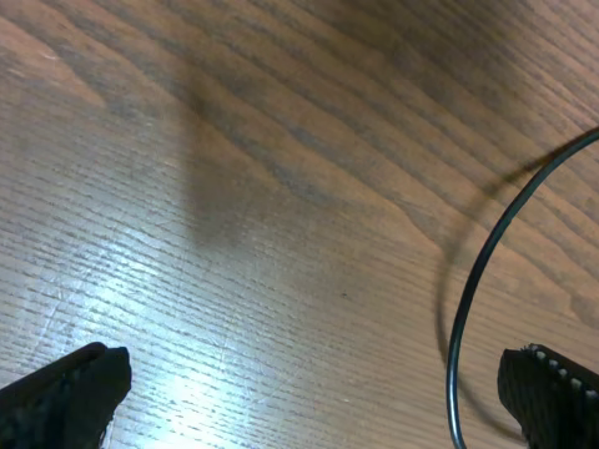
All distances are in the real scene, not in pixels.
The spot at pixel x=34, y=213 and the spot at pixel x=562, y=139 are 237 millimetres apart.
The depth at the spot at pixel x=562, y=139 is 191 millimetres.
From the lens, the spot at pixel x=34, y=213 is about 163 millimetres away.
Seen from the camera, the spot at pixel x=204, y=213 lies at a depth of 172 millimetres.
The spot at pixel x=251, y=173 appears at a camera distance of 172 millimetres.
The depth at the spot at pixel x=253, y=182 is 173 millimetres.
